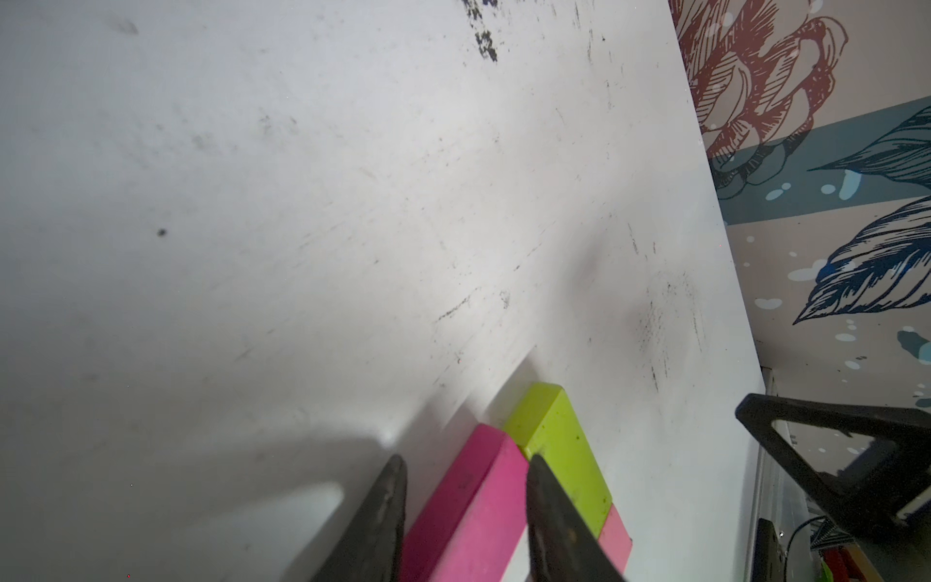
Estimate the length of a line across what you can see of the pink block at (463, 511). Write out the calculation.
Physical span ~ 3.2 cm
Endpoints: (431, 496), (519, 538)
Span in pixels = sqrt((519 - 431)**2 + (538 - 496)**2) = 98 px
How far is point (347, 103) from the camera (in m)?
0.10
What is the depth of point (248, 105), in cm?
8.1
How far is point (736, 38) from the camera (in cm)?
32.9
